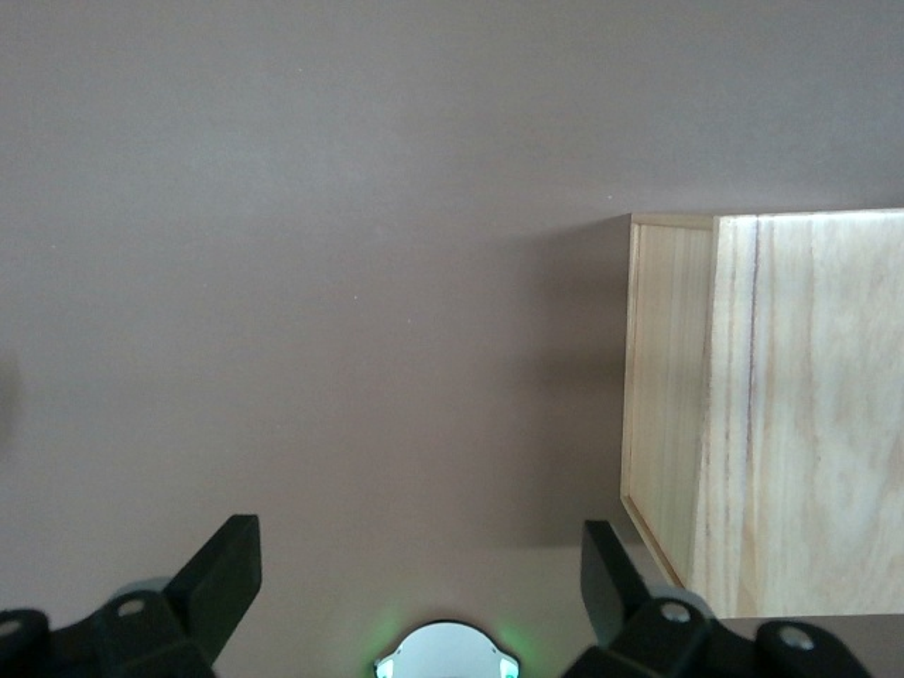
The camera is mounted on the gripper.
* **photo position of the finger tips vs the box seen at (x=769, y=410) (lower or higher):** lower
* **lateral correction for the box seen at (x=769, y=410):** right
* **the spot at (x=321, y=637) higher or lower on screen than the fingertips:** lower
